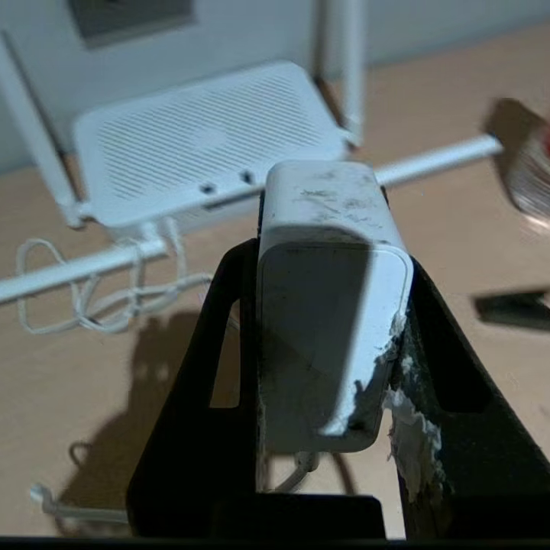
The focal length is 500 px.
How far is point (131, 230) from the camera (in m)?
0.404
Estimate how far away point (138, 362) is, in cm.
38.2
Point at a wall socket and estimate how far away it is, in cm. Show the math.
Position in the image: (113, 21)
Opposite edges: (76, 24), (185, 24)
Apparent size = 185 - 76 = 109 px
True size ~ 8.1 cm
Depth = focal length * true size / apparent size = 500 * 8.1 / 109 = 37.2 cm
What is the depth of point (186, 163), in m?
0.413
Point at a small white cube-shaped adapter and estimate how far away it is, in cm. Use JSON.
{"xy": [334, 260], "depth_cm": 10.1}
